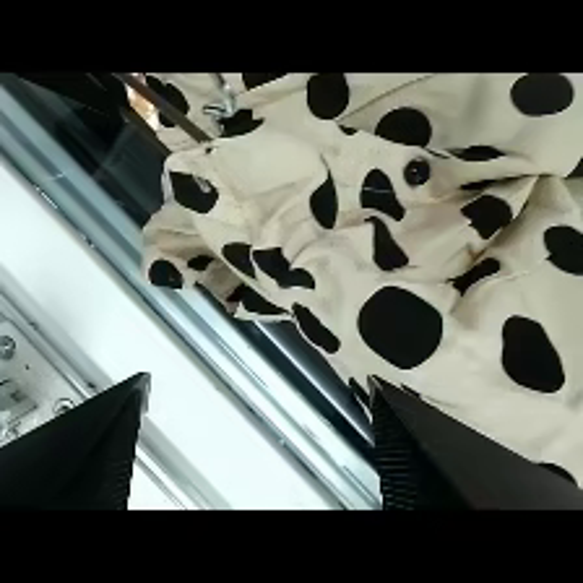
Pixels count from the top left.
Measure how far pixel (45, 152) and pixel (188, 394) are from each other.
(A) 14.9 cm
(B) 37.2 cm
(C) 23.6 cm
C
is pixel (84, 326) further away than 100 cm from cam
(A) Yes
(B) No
B
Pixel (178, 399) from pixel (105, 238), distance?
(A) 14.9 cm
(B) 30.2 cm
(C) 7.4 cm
A
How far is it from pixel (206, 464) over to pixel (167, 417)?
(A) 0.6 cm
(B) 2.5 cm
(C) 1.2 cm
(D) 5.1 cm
D
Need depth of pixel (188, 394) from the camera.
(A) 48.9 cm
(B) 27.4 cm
A
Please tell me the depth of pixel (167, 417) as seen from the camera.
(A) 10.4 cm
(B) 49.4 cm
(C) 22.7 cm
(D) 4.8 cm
B
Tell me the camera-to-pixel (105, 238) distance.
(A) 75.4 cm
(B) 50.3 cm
B
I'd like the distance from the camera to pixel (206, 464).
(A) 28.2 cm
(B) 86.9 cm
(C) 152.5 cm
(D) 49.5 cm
D
